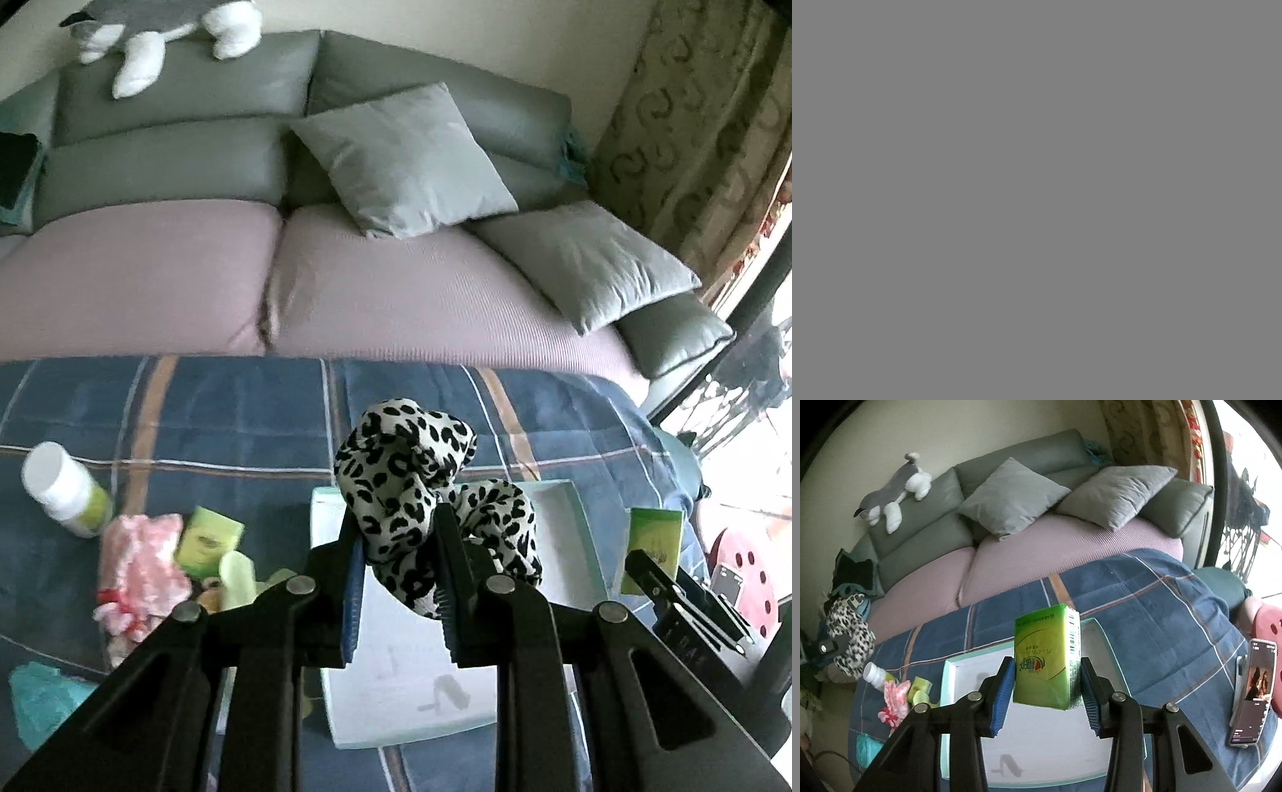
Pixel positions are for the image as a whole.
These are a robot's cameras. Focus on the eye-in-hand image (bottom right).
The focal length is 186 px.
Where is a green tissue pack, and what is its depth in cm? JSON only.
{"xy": [1046, 656], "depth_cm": 10.9}
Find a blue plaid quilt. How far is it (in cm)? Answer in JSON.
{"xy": [1146, 593], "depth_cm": 32.3}
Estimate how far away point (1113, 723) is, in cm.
6.4
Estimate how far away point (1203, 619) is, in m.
0.242
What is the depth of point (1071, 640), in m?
0.110
